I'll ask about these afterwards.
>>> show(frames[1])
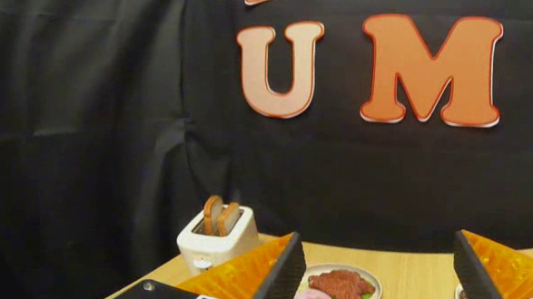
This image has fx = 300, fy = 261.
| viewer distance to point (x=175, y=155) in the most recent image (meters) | 1.03 |
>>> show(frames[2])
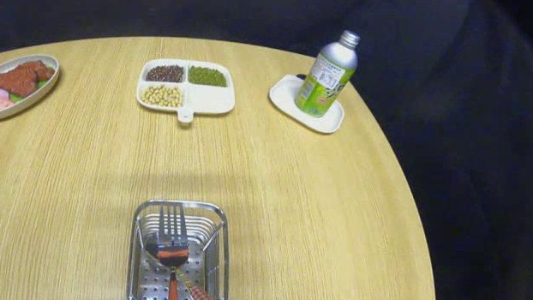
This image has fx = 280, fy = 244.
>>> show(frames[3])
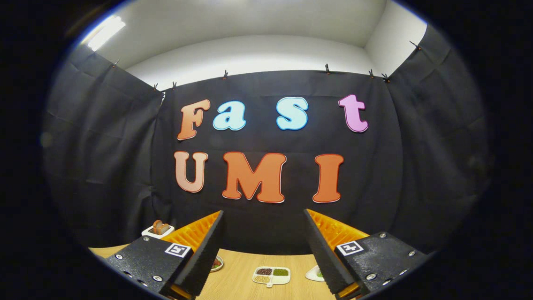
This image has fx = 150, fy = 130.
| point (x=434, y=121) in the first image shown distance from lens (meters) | 0.62 |
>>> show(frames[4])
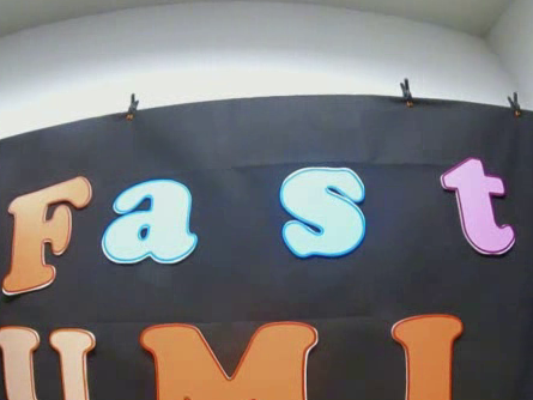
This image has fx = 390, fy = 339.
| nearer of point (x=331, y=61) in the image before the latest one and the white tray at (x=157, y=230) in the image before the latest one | white tray at (x=157, y=230) in the image before the latest one |
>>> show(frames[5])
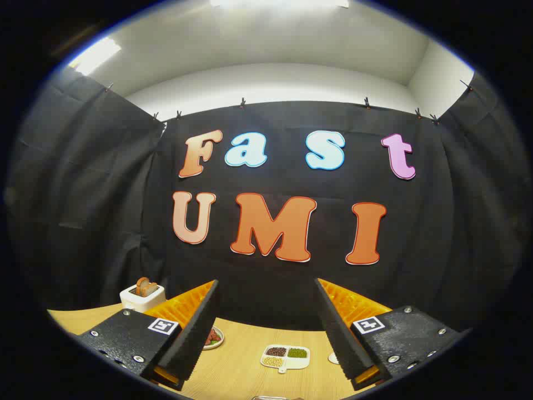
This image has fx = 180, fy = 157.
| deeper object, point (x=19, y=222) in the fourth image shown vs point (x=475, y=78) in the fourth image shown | point (x=475, y=78) in the fourth image shown |
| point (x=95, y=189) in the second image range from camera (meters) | 0.29 |
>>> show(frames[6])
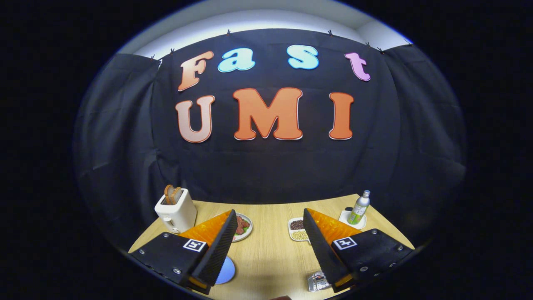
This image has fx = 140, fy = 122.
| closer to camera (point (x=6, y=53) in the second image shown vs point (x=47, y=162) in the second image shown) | point (x=47, y=162) in the second image shown |
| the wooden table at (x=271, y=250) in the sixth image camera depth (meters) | 0.38 |
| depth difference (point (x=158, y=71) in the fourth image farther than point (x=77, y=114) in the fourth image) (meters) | 0.20 |
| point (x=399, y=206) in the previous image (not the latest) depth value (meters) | 0.64 |
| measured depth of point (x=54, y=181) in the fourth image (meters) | 0.93 |
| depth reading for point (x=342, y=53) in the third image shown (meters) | 1.31 |
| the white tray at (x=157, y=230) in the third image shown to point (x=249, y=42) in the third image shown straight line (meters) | 2.06 |
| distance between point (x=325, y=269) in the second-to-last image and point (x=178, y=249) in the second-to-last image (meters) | 0.74 |
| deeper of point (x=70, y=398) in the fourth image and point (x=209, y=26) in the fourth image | point (x=209, y=26) in the fourth image |
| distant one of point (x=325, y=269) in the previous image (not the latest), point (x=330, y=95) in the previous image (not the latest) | point (x=330, y=95) in the previous image (not the latest) |
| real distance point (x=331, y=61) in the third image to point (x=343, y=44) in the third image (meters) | 0.78 |
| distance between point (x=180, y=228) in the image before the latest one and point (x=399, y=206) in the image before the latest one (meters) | 1.07 |
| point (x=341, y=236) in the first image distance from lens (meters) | 0.85 |
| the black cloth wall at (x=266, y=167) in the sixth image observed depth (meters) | 0.73 |
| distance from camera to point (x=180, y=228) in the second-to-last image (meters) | 0.88 |
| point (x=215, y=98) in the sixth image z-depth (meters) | 0.63 |
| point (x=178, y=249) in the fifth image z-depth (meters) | 0.86 |
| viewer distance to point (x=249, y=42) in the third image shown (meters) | 1.35 |
